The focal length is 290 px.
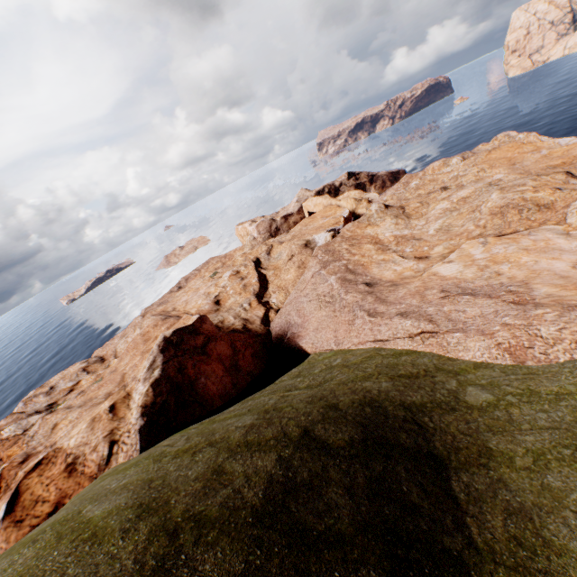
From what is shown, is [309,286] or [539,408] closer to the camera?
[539,408]

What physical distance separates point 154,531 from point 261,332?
1052 inches

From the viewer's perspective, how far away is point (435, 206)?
123ft

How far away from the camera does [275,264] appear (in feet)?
163

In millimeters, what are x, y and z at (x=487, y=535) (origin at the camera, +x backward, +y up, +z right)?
(-7777, -6672, 5359)

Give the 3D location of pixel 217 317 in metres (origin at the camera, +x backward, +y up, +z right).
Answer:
(-39.16, -3.98, -9.61)

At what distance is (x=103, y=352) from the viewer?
45094 millimetres

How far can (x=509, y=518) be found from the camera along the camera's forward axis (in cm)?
816

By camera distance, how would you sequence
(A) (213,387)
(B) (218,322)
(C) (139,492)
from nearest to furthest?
(C) (139,492)
(A) (213,387)
(B) (218,322)

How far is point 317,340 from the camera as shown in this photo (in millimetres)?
27875

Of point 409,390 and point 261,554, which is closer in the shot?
point 261,554

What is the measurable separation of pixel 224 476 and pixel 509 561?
7.73 metres

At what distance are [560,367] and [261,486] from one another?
590 inches

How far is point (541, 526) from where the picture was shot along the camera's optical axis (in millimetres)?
7969

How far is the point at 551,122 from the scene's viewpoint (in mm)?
73750

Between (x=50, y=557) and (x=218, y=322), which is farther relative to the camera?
(x=218, y=322)

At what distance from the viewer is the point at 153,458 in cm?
1134

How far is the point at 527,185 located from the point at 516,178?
6446 millimetres

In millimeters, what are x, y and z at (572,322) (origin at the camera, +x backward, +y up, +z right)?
(-14695, -1722, 14443)

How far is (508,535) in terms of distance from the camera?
306 inches

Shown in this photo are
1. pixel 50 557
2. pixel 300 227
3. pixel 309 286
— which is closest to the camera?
pixel 50 557

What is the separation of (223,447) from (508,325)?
16437 millimetres

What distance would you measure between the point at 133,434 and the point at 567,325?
22856mm
